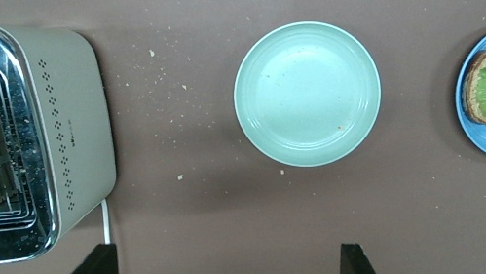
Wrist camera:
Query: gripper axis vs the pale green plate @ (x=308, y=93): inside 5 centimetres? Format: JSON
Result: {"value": false}
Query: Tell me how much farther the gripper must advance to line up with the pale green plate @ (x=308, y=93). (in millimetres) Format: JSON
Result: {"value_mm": 374}
